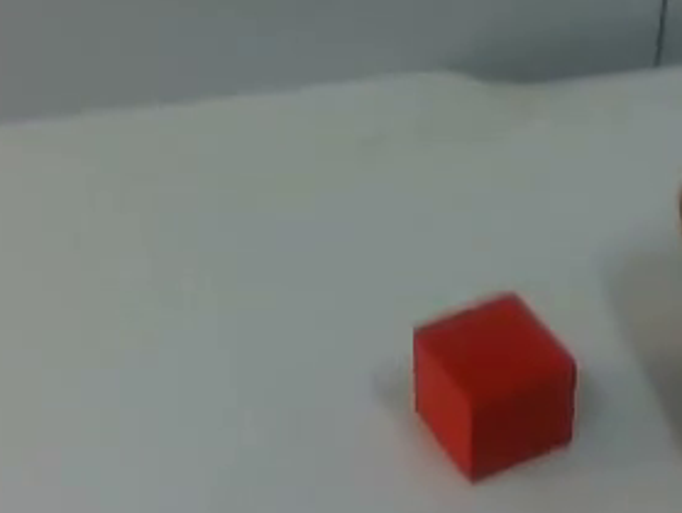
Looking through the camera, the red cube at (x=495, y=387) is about 56.3cm away.
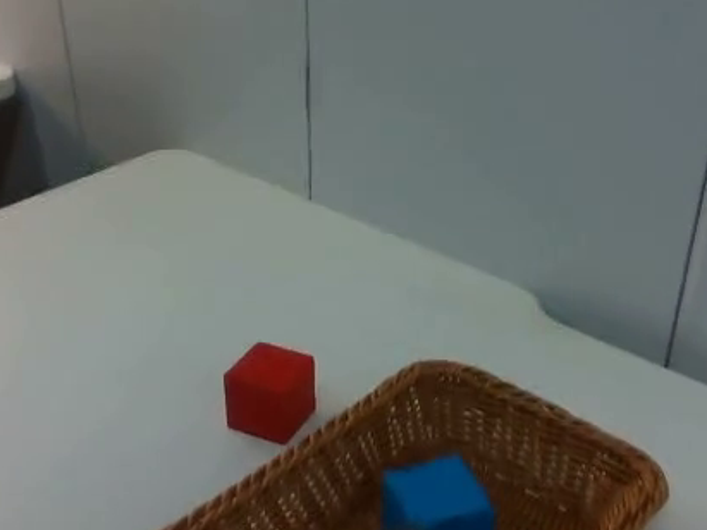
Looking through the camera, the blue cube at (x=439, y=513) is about 58.5cm away.
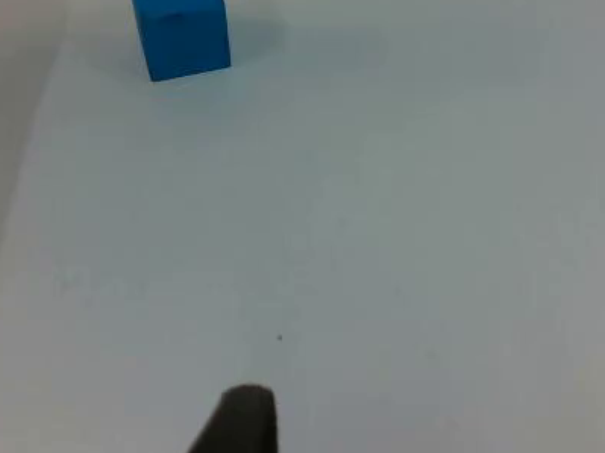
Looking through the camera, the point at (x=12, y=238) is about 48.7cm away.
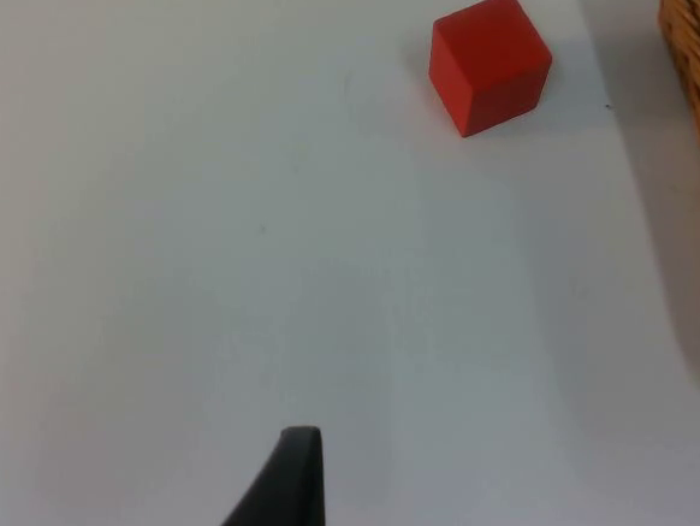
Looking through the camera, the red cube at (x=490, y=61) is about 39.3cm away.
